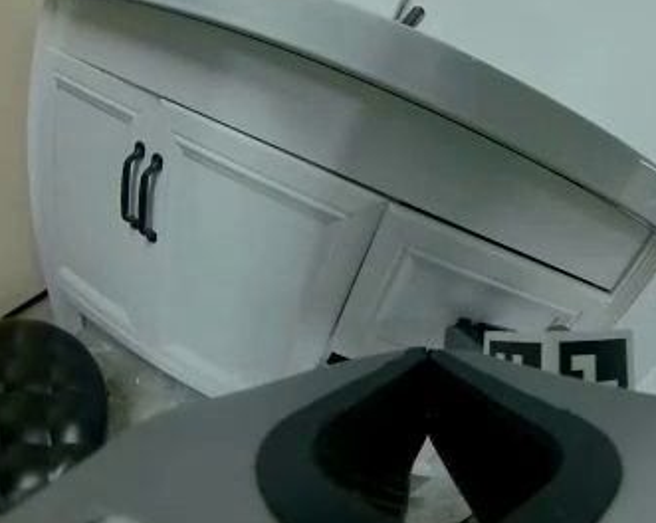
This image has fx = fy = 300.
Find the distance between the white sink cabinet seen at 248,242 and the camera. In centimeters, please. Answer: Around 36.0 cm.
